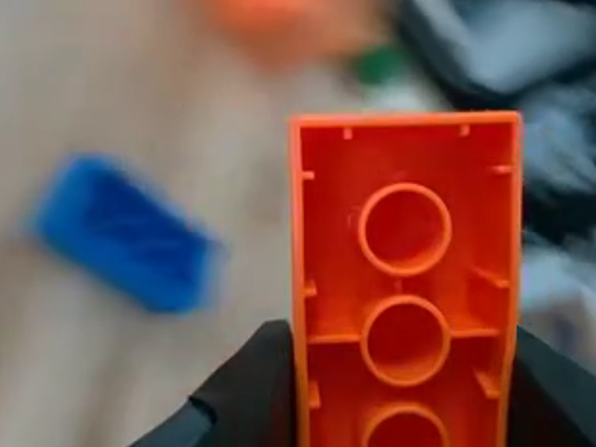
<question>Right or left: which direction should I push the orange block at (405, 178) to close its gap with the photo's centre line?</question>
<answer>left</answer>
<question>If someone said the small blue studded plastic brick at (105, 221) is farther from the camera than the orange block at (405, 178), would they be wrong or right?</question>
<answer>right</answer>
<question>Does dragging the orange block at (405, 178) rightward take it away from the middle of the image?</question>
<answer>yes</answer>
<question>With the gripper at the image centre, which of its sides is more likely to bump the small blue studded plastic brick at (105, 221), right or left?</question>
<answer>left</answer>
